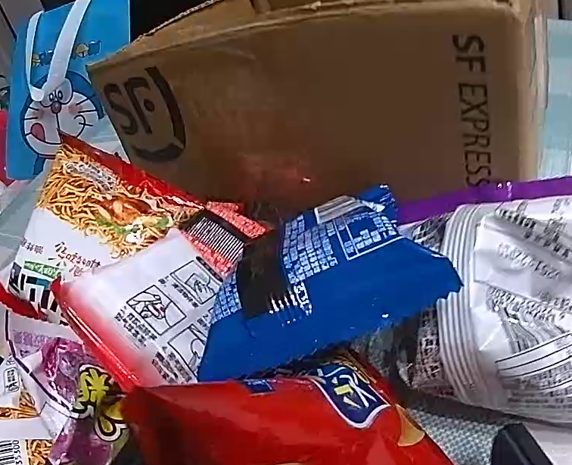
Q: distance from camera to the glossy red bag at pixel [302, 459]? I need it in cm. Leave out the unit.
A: 10
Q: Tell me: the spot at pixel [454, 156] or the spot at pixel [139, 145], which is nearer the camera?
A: spot at pixel [454, 156]
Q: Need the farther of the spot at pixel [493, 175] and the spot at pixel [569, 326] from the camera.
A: spot at pixel [493, 175]
